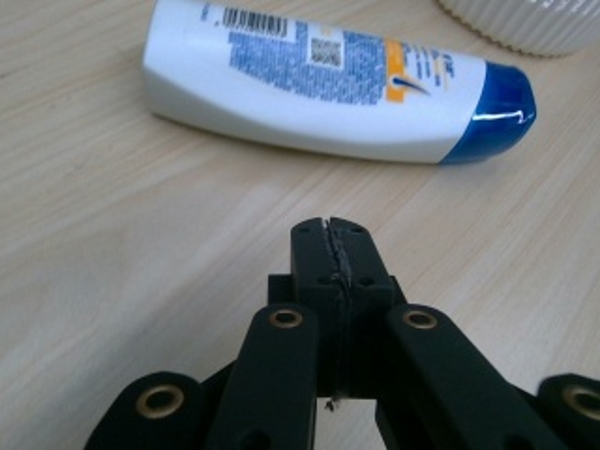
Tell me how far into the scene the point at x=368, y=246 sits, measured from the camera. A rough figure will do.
9 centimeters
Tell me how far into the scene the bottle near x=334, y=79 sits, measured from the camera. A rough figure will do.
15 centimeters
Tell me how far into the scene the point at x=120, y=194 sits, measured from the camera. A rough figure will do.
15 centimeters
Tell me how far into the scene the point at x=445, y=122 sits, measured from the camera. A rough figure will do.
17 centimeters
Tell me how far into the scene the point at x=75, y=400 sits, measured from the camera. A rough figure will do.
12 centimeters
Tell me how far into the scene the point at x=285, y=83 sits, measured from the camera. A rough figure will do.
15 centimeters
